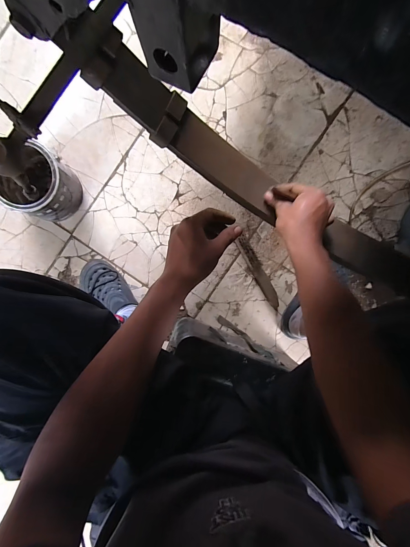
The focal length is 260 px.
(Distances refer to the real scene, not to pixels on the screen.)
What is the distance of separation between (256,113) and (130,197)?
41.1 centimetres

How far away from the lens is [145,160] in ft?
2.354

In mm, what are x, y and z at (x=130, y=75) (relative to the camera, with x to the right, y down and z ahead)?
(-101, -263, 361)

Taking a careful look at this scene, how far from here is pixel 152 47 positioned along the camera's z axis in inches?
9.48

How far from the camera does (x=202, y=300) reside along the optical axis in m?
0.742

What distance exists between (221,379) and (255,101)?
2.358 ft

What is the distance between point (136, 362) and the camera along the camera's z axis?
292 millimetres

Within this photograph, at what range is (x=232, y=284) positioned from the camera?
29.72 inches

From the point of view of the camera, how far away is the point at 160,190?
0.723 m

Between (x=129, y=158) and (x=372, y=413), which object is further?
(x=129, y=158)

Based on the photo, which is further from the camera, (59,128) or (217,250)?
(59,128)

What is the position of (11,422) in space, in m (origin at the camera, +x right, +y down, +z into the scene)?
(-0.202, 0.156, 0.261)

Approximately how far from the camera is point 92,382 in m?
0.266

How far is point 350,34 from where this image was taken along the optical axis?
0.531 feet

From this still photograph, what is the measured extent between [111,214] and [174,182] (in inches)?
7.52

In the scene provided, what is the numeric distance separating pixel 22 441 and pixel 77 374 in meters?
0.085

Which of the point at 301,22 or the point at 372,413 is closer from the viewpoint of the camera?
the point at 301,22

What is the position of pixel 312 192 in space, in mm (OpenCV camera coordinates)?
(163, -123, 417)

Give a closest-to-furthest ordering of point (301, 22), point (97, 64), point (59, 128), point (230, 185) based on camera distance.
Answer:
point (301, 22), point (97, 64), point (230, 185), point (59, 128)

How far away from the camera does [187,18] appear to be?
20.3 centimetres

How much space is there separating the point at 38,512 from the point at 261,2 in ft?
1.312

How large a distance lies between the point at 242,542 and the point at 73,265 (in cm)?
67.9

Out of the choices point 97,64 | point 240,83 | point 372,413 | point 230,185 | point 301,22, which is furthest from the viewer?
point 240,83
